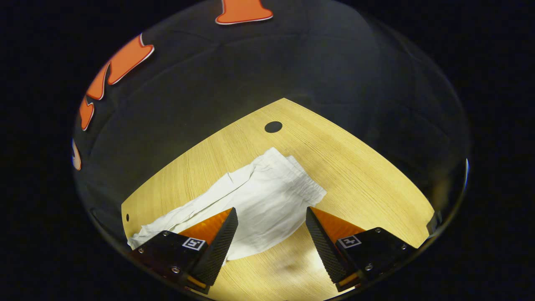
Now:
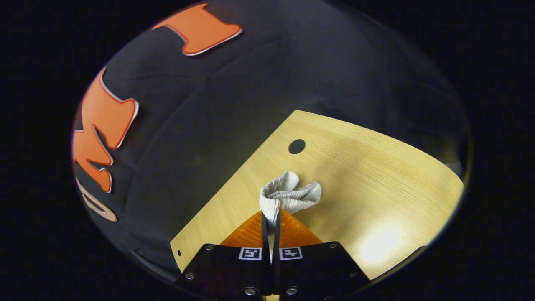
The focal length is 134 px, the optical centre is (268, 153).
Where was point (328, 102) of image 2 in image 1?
[317, 100]
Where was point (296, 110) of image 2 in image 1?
[283, 98]
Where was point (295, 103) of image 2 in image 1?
[285, 92]
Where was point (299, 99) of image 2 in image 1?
[291, 89]
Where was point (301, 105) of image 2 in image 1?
[291, 95]
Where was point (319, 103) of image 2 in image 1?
[308, 98]
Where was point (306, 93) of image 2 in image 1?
[300, 85]
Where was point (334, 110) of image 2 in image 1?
[319, 109]
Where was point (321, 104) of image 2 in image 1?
[309, 100]
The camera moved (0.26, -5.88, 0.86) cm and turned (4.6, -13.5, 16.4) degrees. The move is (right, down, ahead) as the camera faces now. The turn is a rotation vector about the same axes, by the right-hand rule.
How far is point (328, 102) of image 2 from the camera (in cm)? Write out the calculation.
Match in image 1: (317, 100)
Lens distortion: too large to triangulate
Estimated depth ~ 54.6 cm
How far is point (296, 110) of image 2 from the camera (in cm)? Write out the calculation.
Match in image 1: (283, 98)
Lens distortion: too large to triangulate
Estimated depth ~ 55.7 cm
